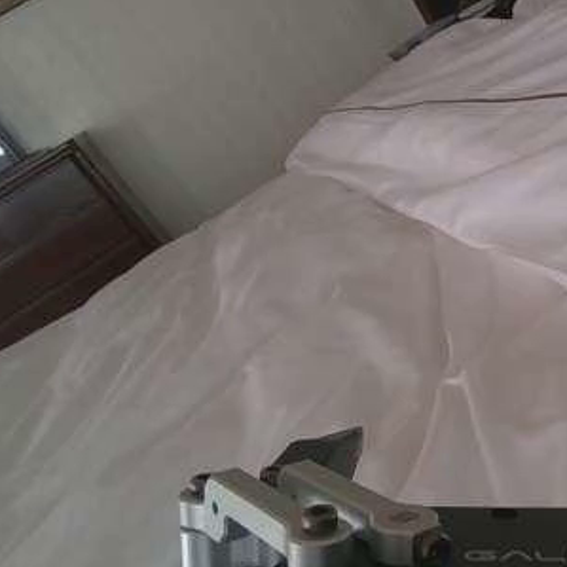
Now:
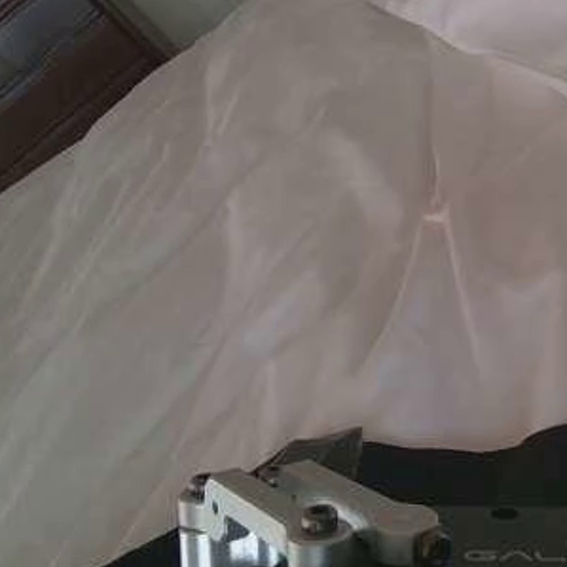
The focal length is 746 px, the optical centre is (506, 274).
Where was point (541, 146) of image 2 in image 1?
[543, 325]
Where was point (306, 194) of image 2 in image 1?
[325, 361]
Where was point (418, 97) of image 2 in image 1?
[427, 282]
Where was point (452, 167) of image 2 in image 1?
[463, 341]
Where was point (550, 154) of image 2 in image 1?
[552, 331]
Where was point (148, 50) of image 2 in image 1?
[143, 234]
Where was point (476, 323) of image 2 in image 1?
[496, 465]
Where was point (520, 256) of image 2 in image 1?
[531, 411]
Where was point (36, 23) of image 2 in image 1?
[37, 201]
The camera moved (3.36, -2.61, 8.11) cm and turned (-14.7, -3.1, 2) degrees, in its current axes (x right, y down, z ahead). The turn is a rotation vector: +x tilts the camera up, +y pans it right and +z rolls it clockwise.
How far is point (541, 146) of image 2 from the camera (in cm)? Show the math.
In image 1: (543, 325)
Lens distortion: small
With the camera's turn undone = (543, 325) rotated by (14.7, 3.1, -2) degrees = (583, 130)
Disparity in x = 583 − 541 = 42 px
Pixels from centre = 583 − 506 = 77 px
Depth = (focal length × move right − pixels from centre × move ahead) / disparity = (746 × 3.36 − 77 × 8.11) / 42 = (2506.56 − 624.47) / 42 = 1882.09 / 42 = 44.8 cm
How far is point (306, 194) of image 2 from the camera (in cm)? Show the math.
In image 1: (325, 361)
Lens distortion: small
With the camera's turn undone = (325, 361) rotated by (14.7, 3.1, -2) degrees = (367, 174)
Disparity in x = 367 − 306 = 61 px
Pixels from centre = 367 − 506 = -139 px
Depth = (focal length × move right − pixels from centre × move ahead) / disparity = (746 × 3.36 − (-139) × 8.11) / 61 = (2506.56 − (-1127.29)) / 61 = 3633.85 / 61 = 59.6 cm
